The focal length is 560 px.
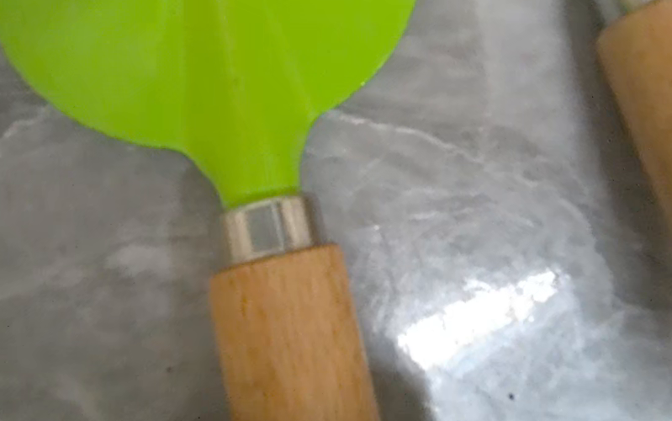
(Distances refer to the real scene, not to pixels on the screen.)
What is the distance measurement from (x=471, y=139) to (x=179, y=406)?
2.70 inches

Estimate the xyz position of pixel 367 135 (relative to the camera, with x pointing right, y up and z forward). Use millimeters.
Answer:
(5, 13, 102)

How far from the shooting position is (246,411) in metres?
0.085

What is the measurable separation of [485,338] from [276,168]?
5.1cm

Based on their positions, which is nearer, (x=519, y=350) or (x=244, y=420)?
(x=244, y=420)

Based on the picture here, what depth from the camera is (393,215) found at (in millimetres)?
104

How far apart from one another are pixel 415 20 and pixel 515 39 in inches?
0.78

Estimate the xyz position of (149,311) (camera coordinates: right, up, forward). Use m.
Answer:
(-0.033, -0.016, 0.099)

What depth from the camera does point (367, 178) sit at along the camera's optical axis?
103 millimetres

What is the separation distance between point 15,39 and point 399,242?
7.2 centimetres

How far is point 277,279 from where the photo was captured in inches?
3.23

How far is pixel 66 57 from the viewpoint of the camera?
88mm

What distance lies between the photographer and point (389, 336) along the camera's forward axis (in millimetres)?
106

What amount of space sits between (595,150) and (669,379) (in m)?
0.045

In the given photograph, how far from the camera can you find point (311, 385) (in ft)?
0.267

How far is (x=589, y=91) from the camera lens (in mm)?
109

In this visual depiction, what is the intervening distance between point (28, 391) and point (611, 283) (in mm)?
107

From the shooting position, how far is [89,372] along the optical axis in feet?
0.323

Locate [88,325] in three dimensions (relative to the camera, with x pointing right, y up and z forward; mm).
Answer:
(-43, -18, 98)

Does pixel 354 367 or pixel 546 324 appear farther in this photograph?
pixel 546 324
